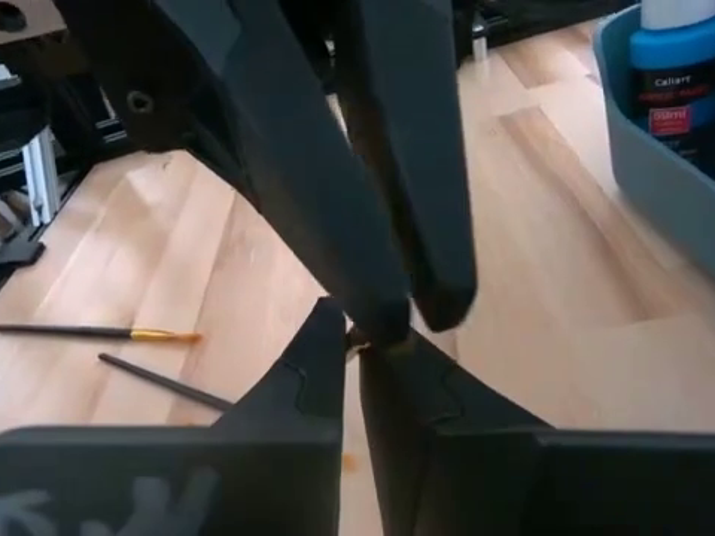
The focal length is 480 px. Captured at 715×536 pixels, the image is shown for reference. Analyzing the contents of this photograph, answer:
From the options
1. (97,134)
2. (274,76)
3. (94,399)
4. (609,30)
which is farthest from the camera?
(97,134)

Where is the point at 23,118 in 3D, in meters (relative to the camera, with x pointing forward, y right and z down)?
(0.108, -0.080, -0.036)

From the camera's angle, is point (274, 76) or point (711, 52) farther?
point (711, 52)

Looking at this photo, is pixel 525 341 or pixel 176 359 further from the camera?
pixel 176 359

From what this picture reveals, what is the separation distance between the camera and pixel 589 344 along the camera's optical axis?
0.202 m

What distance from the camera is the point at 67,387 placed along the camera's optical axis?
10.05 inches

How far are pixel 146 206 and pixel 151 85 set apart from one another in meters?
0.340

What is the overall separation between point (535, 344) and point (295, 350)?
0.155 m

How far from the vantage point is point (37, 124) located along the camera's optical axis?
109mm

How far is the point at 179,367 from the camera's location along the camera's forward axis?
247 mm

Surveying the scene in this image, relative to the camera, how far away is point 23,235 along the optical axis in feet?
1.373

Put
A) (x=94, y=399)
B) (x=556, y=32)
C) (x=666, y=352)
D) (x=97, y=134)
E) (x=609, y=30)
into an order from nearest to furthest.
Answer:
(x=666, y=352)
(x=609, y=30)
(x=94, y=399)
(x=556, y=32)
(x=97, y=134)

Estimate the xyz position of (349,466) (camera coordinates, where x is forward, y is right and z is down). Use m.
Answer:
(0.185, -0.004, 0.077)

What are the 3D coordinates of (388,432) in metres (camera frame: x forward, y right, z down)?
(0.075, 0.005, 0.026)

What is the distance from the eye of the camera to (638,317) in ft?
0.675

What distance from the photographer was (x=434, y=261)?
5.8cm

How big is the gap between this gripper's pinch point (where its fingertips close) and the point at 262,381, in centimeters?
4.4

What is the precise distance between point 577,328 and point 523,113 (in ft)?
0.643

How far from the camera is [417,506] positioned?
6.2 centimetres

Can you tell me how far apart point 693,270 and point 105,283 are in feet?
1.112

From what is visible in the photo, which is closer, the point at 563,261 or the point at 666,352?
the point at 666,352

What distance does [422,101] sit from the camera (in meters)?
0.061

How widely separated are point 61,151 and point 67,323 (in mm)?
272

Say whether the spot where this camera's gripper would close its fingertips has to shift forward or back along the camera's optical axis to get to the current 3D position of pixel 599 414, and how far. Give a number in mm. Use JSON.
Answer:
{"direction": "forward", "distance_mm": 70}

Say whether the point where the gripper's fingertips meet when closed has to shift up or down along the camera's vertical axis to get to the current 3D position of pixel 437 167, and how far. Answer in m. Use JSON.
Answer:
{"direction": "up", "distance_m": 0.031}

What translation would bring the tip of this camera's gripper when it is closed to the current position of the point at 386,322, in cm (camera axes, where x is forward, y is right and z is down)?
(-5.0, 0.3, -1.2)
